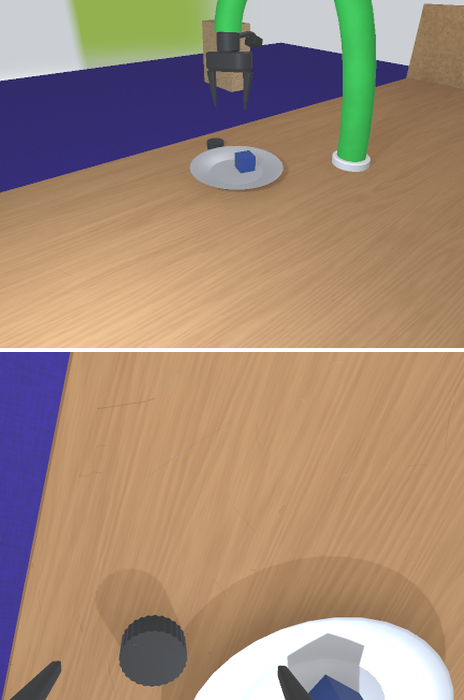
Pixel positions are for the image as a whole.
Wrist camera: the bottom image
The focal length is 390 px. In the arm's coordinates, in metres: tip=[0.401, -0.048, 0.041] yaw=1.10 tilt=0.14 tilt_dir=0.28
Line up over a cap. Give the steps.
Cap: pixel (153, 651)
Where the gripper would land: (165, 573)
Offset right in the image ≈ -0.009 m
Offset up in the image ≈ -0.047 m
Image right, in the arm's axes = (cos(yaw), sin(yaw)) = (cos(1.10), sin(1.10)) = (0.454, 0.891)
Image up, in the arm's axes = (-sin(yaw), cos(yaw)) = (-0.891, 0.454)
Move = offset right × image right + offset up × image up = -0.009 × (0.454, 0.891) + (-0.047) × (-0.891, 0.454) = (0.038, -0.029) m
Goal = tip + move = (0.401, -0.048) + (0.038, -0.029) = (0.439, -0.077) m
Distance to move = √(0.038² + (-0.029)²) = 0.048 m
Lined up before the move (within 0.02 m)? 0.048 ≥ 0.02, so no
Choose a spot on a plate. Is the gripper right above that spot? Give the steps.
Plate: pixel (311, 654)
Where the gripper would land: (165, 573)
Offset right in the image ≈ 0.107 m
Offset up in the image ≈ -0.065 m
Image right, in the arm's axes = (cos(yaw), sin(yaw)) = (cos(1.10), sin(1.10)) = (0.454, 0.891)
Image up, in the arm's axes = (-sin(yaw), cos(yaw)) = (-0.891, 0.454)
Move = offset right × image right + offset up × image up = 0.107 × (0.454, 0.891) + (-0.065) × (-0.891, 0.454) = (0.106, 0.066) m
Goal = tip + move = (0.401, -0.048) + (0.106, 0.066) = (0.507, 0.018) m
Distance to move = √(0.106² + 0.066²) = 0.125 m
Lined up (within 0.02 m)? 0.125 ≥ 0.02, so no
